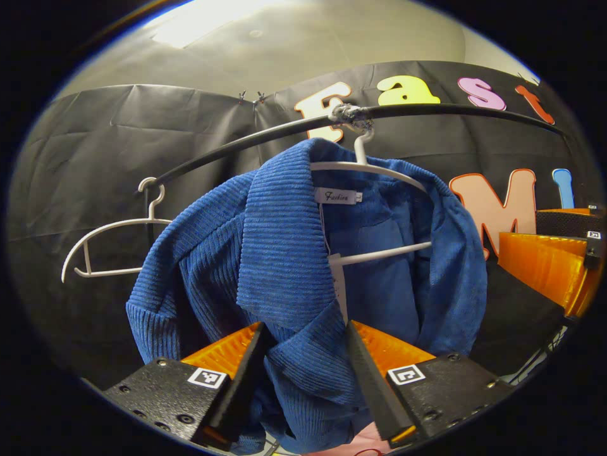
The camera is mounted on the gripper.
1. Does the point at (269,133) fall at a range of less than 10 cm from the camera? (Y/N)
N
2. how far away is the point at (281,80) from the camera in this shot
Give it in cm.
86.0 cm
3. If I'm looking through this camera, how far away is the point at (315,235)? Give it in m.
0.109 m
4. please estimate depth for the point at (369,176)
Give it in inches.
7.7 in
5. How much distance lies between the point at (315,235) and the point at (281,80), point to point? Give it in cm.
122.7 cm
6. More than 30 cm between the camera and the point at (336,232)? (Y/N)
N
